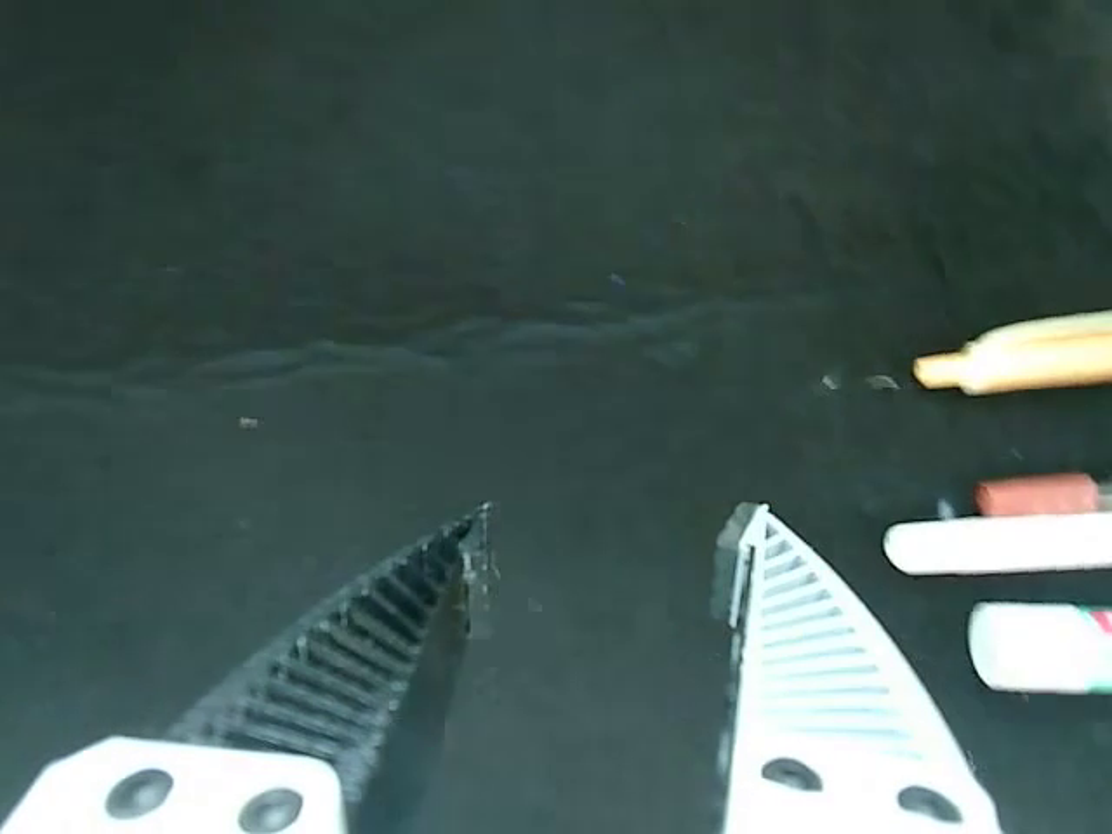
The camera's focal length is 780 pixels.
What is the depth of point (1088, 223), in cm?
21.1
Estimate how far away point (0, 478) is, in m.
0.25
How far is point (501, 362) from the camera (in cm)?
22.5
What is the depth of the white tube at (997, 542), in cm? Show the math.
Physical span ≈ 1.5 cm
Edge pixels: (997, 516), (999, 571)
Span in pixels = √((999 - 997)² + (571 - 516)²) = 55 px
Depth = focal length × physical span / span in pixels = 780 × 1.5 / 55 = 21.3 cm
